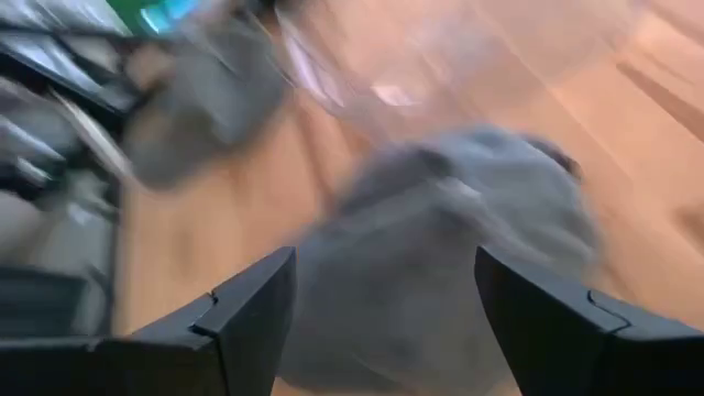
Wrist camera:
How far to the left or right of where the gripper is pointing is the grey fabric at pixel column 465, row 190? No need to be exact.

2in right.

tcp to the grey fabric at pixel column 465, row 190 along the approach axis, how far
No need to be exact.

3in.

